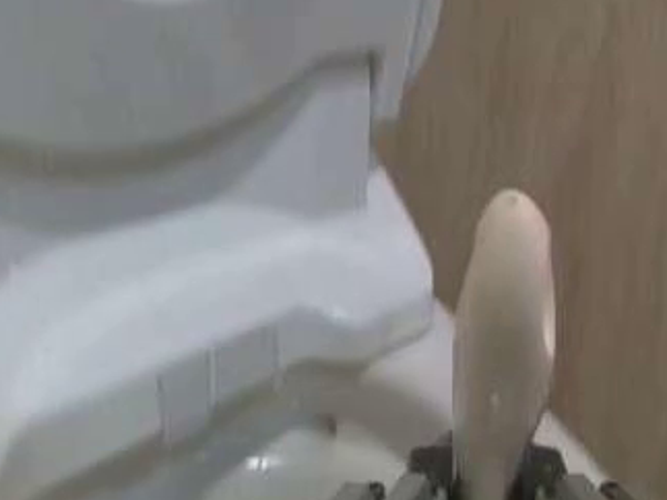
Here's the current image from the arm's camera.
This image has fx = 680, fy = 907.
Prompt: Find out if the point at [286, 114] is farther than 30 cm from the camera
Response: Yes

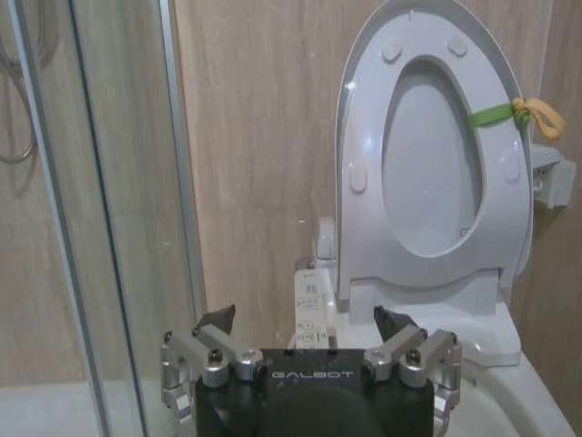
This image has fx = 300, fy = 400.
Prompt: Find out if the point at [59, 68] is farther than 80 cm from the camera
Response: No

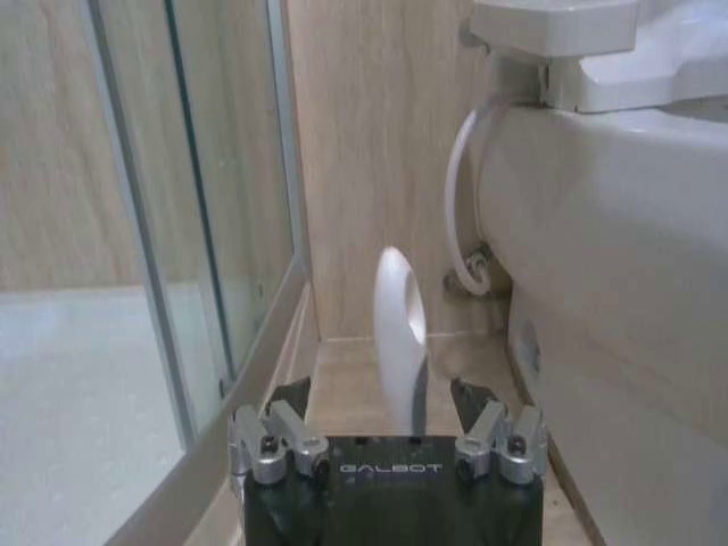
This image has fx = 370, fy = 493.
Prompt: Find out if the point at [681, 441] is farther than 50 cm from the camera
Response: No

